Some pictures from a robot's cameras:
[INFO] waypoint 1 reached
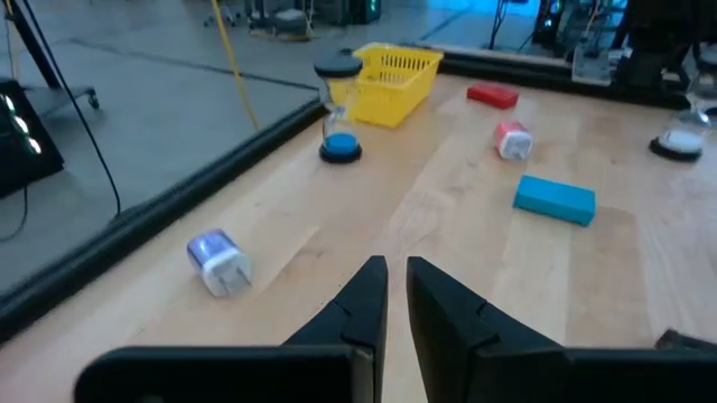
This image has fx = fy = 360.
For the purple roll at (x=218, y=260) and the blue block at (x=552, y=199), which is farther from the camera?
the blue block
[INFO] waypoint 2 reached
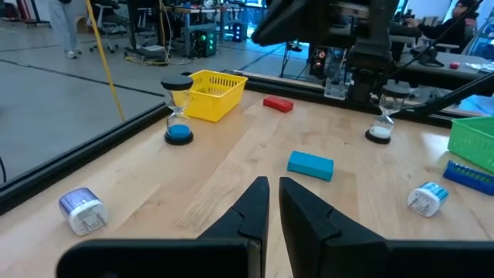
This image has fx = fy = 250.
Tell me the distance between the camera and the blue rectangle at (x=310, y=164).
approx. 348 millimetres
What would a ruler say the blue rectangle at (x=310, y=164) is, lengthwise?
approx. 60 millimetres
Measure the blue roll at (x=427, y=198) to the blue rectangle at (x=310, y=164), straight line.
approx. 141 millimetres
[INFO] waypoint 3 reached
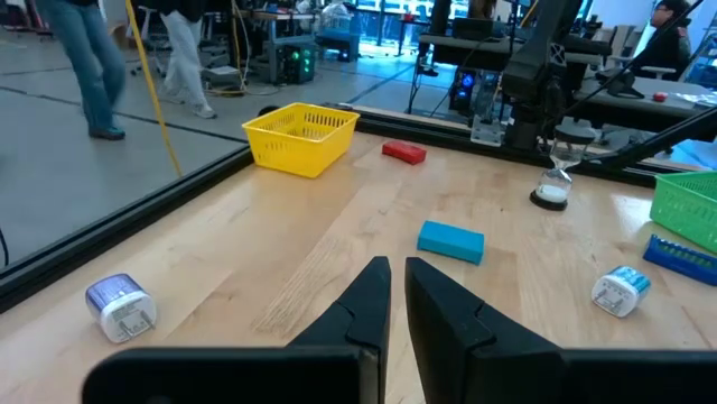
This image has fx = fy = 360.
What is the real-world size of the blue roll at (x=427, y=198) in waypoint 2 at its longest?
approx. 44 millimetres
